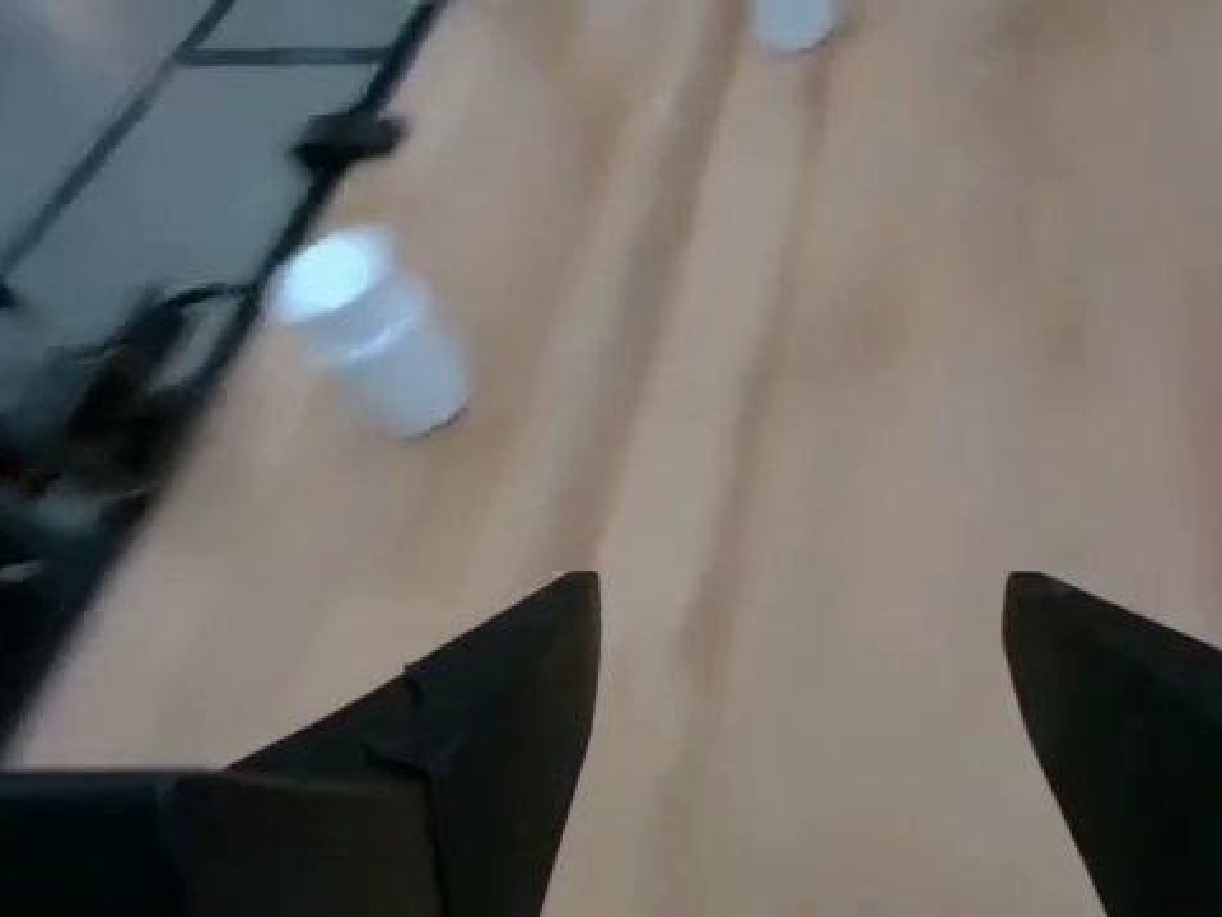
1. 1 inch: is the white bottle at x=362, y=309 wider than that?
yes
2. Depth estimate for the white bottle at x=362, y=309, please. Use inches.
10.5
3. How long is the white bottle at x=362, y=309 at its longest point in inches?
3.0
